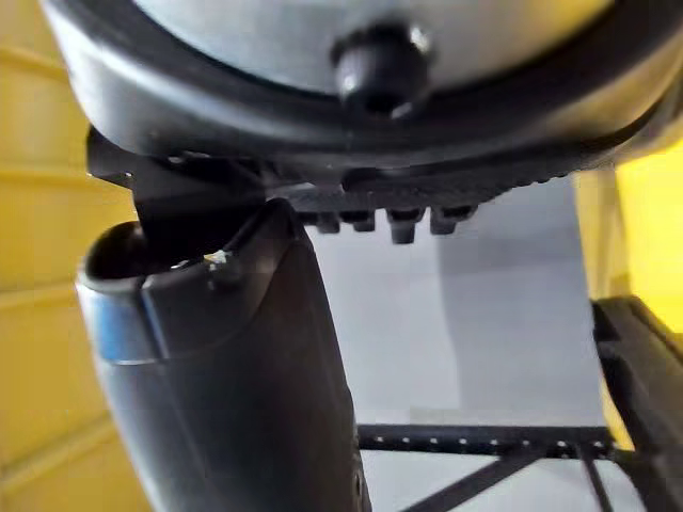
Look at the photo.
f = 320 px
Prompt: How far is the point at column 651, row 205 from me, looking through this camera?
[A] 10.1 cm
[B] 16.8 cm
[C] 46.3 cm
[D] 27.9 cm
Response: B

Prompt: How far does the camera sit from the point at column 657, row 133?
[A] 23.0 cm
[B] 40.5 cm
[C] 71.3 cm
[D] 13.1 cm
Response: D

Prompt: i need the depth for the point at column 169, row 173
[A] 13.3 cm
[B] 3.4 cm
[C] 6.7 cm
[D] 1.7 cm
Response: C

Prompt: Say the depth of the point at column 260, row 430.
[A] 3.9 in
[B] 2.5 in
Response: B

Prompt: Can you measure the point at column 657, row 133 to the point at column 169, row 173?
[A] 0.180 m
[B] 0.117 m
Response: A

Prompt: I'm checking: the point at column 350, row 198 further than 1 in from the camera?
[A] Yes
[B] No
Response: A

